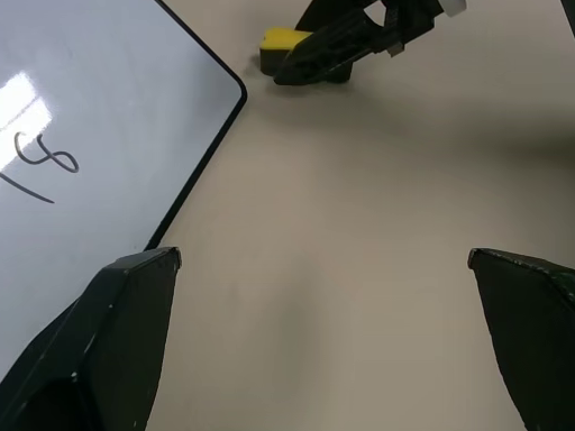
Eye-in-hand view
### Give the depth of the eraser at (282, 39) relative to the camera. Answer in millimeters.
The z-distance from the camera to the eraser at (282, 39) is 312 millimetres.

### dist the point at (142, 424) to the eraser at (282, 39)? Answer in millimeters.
The Euclidean distance from the point at (142, 424) to the eraser at (282, 39) measures 286 millimetres.

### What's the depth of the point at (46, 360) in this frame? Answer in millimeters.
Along the camera's viewing axis, the point at (46, 360) is 60 millimetres out.

